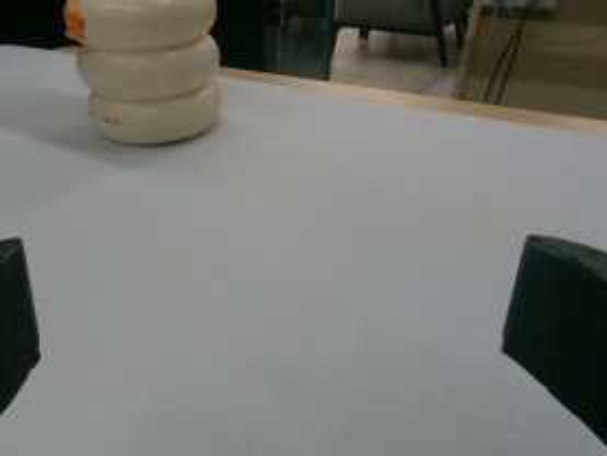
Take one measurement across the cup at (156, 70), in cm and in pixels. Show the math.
Actual size ≈ 9.5 cm
Edge pixels: (80, 74), (218, 68)
Apparent size = √((218 - 80)² + (74 - 68)²) = 138 px
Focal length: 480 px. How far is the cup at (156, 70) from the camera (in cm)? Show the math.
Depth = focal length × actual size / apparent size = 480 × 9.5 / 138 = 33.0 cm
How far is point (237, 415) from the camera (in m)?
0.159
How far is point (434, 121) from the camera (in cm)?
36.9
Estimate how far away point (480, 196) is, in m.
0.271
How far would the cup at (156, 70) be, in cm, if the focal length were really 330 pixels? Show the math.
Depth = focal length × actual size / apparent size = 330 × 9.5 / 138 = 22.7 cm
